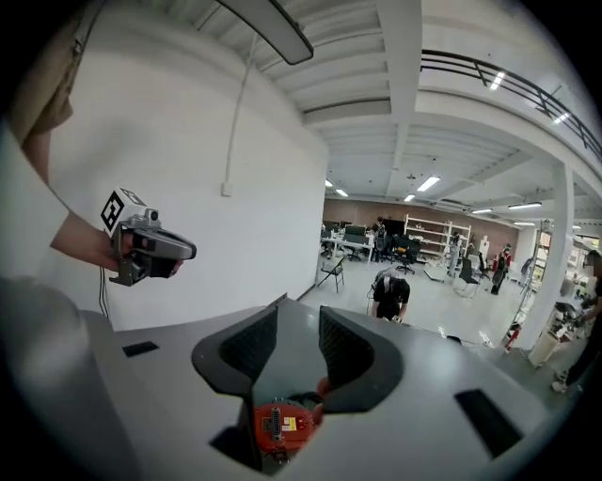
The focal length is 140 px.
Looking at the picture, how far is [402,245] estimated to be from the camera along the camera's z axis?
4.967 meters

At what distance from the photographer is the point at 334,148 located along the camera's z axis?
2.598 m

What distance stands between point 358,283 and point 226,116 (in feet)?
12.251

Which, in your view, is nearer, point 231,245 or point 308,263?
point 231,245

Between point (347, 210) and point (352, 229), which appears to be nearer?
point (352, 229)

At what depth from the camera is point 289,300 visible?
1.938 m

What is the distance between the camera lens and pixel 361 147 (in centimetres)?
232.3

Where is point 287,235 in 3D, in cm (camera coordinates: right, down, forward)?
(-18.4, -4.1, 178.5)

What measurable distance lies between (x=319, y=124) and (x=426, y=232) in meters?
6.000

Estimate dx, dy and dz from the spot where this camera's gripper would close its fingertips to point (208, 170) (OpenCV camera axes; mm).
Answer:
(-638, -523, 715)

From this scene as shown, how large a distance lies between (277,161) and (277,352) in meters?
1.884

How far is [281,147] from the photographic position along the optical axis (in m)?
1.395

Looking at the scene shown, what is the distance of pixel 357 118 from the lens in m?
1.312

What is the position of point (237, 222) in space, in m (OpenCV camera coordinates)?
(-0.538, -0.137, 1.123)

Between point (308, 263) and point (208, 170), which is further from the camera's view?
point (308, 263)

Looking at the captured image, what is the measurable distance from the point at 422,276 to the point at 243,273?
5.256 meters

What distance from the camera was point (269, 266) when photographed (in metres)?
1.574

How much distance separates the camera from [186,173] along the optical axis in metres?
0.700

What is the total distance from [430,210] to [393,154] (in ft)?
12.808

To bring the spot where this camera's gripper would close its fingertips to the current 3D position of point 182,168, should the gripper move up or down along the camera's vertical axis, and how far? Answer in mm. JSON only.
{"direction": "up", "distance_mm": 485}

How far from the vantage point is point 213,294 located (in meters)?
1.003

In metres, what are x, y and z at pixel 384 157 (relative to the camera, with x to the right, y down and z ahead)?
(1.727, -1.710, 2.503)

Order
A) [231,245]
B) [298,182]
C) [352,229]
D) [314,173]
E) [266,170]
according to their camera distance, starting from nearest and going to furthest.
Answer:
[231,245], [266,170], [298,182], [314,173], [352,229]

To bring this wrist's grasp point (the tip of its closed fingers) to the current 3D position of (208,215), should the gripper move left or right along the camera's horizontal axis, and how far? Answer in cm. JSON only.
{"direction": "left", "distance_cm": 65.5}

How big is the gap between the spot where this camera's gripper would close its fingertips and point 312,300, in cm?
258.6

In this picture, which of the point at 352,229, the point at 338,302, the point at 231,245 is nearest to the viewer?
the point at 231,245

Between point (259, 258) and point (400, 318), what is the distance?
6.212 feet
